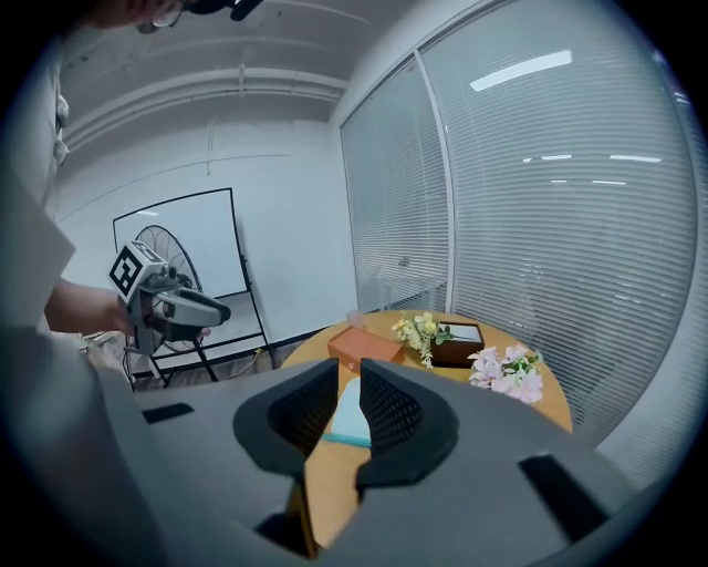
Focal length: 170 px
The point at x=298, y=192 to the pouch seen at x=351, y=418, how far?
6.4 ft.

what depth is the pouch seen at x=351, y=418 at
1.2 ft.

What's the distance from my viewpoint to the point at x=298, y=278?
6.1 ft.

